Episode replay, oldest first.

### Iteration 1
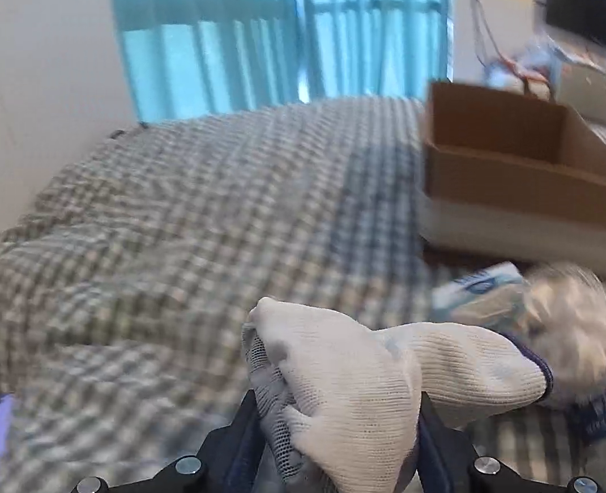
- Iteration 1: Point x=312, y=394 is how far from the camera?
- 8 cm.
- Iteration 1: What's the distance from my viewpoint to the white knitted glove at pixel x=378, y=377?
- 9 cm.

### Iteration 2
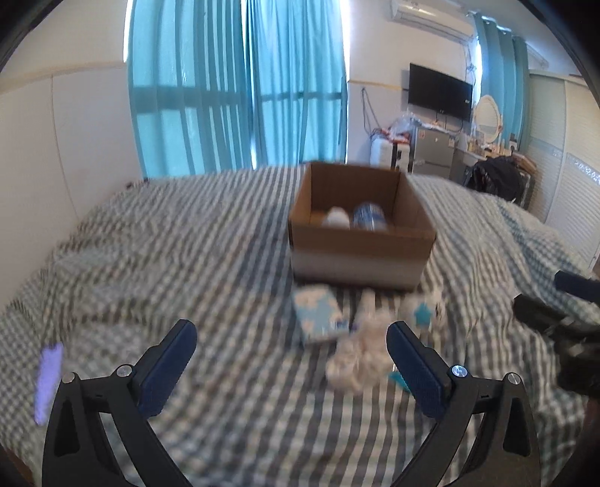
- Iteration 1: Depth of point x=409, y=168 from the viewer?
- 41 cm.

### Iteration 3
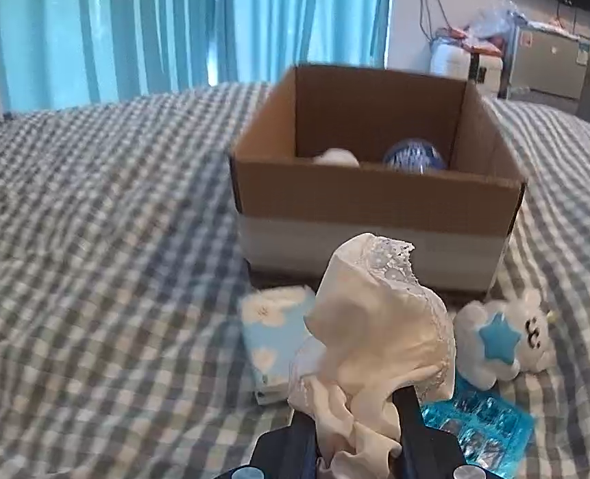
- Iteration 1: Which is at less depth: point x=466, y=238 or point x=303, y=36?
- Point x=466, y=238.
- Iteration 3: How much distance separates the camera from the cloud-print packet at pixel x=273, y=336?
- 24 cm.
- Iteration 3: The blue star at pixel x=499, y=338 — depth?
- 21 cm.
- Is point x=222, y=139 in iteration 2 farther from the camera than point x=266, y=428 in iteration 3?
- Yes.
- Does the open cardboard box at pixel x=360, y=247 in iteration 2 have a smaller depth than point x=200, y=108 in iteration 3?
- Yes.
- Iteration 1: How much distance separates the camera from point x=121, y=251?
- 34 cm.
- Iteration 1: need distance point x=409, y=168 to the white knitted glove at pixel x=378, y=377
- 36 cm.
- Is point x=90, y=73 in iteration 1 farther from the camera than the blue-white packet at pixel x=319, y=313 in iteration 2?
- Yes.
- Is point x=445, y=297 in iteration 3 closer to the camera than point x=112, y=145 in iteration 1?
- Yes.
